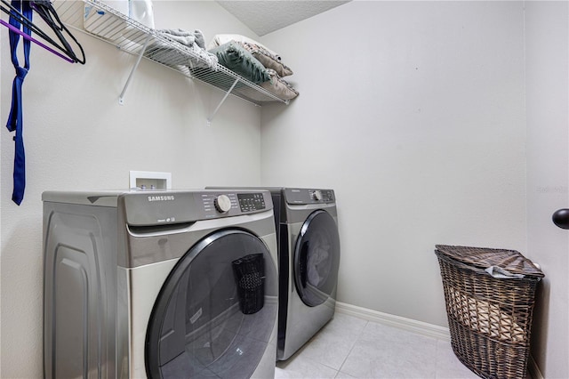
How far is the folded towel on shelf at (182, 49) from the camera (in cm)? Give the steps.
Endpoints: (147, 52), (218, 60)
Physical size ~ 37.1 cm
Size in pixels = sqrt((218 - 147)**2 + (60 - 52)**2) = 71 px
Focal length ~ 250 px
Distance = focal length * physical size / size in pixels = 250 * 37.1 / 71 = 130.6 cm
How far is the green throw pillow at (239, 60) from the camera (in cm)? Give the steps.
Endpoints: (216, 46), (268, 81)
Physical size ~ 36.9 cm
Size in pixels = sqrt((268 - 216)**2 + (81 - 46)**2) = 63 px
Distance = focal length * physical size / size in pixels = 250 * 36.9 / 63 = 146.4 cm
